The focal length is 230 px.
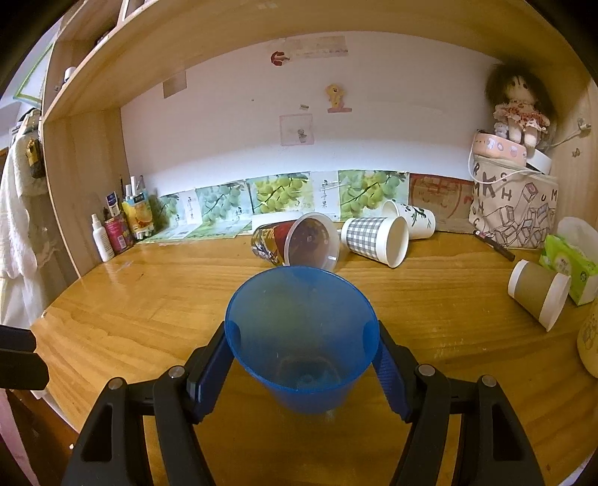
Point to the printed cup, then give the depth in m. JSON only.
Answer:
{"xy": [295, 243], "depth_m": 0.267}

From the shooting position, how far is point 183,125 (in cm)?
45.1

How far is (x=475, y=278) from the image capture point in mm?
260

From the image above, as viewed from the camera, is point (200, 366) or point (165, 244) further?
point (165, 244)

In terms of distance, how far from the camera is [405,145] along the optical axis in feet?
1.32

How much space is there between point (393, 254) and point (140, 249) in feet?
1.88

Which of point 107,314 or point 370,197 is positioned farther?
point 370,197

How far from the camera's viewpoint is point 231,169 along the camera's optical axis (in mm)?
497

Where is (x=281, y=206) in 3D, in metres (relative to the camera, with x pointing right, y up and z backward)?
(-0.048, 0.133, -0.525)

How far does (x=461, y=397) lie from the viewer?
60 mm

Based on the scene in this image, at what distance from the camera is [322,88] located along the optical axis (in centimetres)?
37.1

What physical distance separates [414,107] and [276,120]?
0.29 m

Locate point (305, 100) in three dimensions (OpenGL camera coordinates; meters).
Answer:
(0.007, 0.338, -0.392)

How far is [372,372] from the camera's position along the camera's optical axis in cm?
17.5

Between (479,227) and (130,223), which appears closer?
(479,227)

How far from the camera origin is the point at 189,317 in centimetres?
25.7

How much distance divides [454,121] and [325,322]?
50.3 centimetres

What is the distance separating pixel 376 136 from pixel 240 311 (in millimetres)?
448
